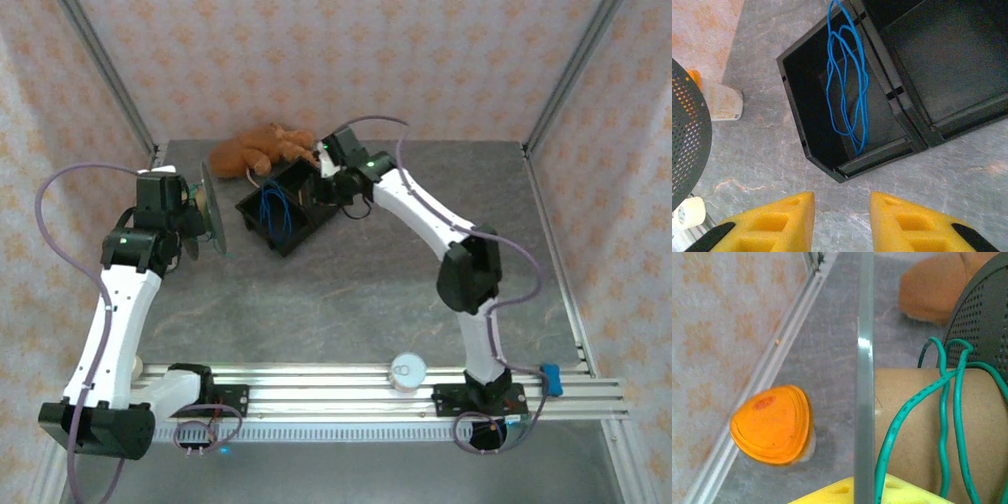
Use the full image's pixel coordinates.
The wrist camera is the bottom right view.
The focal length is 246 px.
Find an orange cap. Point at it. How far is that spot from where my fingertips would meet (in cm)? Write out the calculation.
Where the fingertips would meet: pixel (871, 487), depth ≈ 9.4 cm
Orange cap: pixel (772, 423), depth ≈ 27.6 cm
Forward = object depth − fingertip depth = 27.6 − 9.4 = 18.2 cm
Right of the fingertips ≈ -10.9 cm
Down from the fingertips ≈ -0.3 cm
Straight-line distance = √(forward² + right² + down²) = √(18.2² + (-10.9)² + (-0.3)²) = 21.2 cm
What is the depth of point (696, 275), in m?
0.319
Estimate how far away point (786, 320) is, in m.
0.510
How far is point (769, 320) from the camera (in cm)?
49.5
